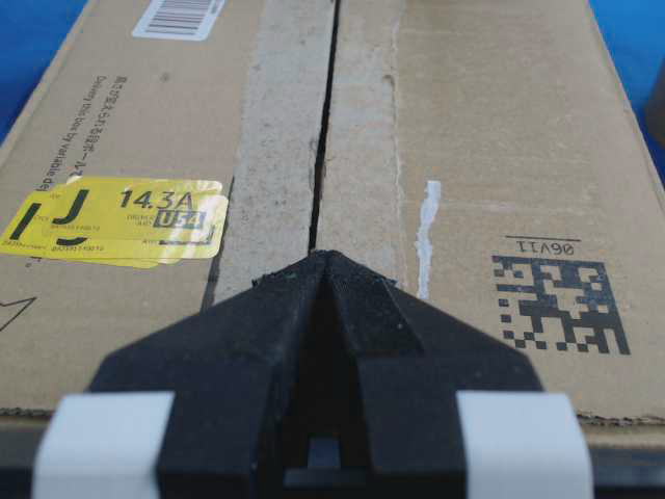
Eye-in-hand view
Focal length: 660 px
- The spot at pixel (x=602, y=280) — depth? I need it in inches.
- 7.5 inches
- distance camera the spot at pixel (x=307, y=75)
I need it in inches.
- 10.3 inches
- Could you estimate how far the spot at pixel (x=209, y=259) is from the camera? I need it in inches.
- 7.6 inches
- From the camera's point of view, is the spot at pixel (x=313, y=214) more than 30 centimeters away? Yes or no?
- No
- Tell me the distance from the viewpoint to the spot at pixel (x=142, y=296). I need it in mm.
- 183 millimeters
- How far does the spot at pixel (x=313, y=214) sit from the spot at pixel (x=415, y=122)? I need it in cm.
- 6.0 centimeters
